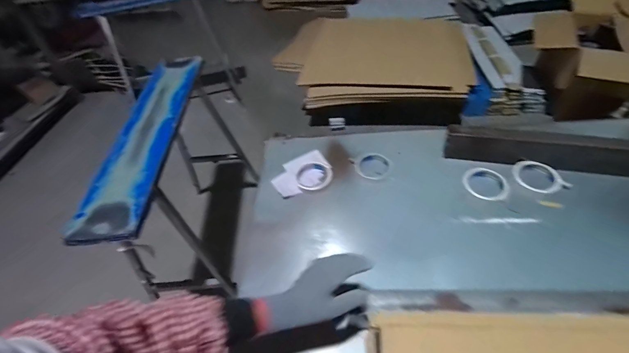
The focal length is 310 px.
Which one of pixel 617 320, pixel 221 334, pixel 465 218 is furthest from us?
pixel 465 218

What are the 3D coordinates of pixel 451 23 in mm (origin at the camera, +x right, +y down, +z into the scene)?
(1039, -1157, 2362)

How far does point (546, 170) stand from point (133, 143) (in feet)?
3.66

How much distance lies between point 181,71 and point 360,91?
44.26 inches

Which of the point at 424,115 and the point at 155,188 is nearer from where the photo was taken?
the point at 155,188

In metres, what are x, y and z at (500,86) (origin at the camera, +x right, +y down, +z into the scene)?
(1.149, -0.557, 1.931)

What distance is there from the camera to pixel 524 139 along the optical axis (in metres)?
0.71

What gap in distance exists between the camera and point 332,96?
6.742ft

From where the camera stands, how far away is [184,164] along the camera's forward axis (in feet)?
5.23

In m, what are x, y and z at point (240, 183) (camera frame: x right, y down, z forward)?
(-0.410, 0.040, 1.738)

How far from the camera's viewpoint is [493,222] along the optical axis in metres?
0.66

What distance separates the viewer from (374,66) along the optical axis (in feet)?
6.83

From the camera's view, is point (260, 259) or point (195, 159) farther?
point (195, 159)

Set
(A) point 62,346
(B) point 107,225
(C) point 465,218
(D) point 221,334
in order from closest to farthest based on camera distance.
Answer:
(A) point 62,346 < (D) point 221,334 < (C) point 465,218 < (B) point 107,225

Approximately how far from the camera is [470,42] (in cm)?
215.6

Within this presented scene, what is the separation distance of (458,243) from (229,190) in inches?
52.41

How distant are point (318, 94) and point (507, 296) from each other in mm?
1772

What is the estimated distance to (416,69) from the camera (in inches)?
78.51

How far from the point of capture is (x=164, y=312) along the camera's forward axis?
36.1cm

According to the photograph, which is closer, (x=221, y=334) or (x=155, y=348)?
(x=155, y=348)

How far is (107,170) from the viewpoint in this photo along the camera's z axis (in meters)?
0.91

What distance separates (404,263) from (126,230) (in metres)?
0.66

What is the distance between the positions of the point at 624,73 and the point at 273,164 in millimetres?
1666
